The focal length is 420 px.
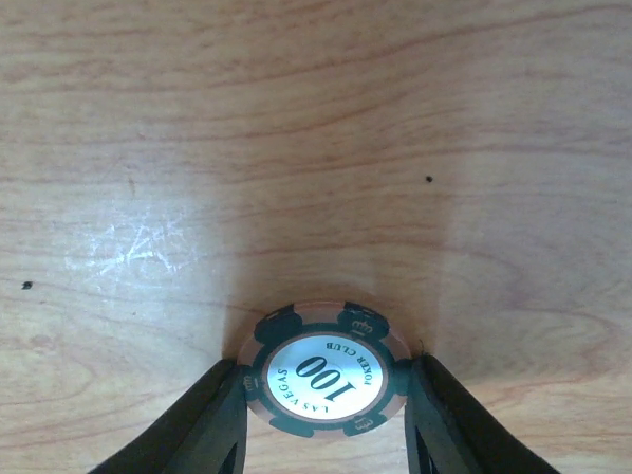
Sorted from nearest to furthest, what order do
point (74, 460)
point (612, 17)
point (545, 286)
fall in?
point (612, 17) → point (545, 286) → point (74, 460)

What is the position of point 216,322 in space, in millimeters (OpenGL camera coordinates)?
(-21, -18, -89)

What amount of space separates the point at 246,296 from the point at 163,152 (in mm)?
33

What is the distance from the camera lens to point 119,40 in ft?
0.212

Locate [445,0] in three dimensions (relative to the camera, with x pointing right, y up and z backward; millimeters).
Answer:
(19, 35, -61)

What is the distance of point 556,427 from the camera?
0.337 ft

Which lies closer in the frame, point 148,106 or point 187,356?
point 148,106

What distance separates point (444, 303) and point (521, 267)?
0.055 ft

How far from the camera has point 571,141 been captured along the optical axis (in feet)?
0.230

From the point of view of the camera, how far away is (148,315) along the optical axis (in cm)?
8.9

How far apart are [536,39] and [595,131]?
0.064ft

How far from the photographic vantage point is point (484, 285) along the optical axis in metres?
0.084

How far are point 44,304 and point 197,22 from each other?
6.7 centimetres

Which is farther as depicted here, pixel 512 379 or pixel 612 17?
pixel 512 379

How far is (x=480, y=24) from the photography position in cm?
6.2

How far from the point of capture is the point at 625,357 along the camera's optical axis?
92mm

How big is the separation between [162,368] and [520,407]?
0.282 ft

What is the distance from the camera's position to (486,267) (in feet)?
0.269

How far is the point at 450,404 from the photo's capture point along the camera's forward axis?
0.069m

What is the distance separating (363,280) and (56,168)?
61 mm

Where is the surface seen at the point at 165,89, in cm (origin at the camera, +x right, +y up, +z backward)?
(-2.5, 2.4, -6.8)

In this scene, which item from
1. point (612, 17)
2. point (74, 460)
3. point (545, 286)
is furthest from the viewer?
point (74, 460)
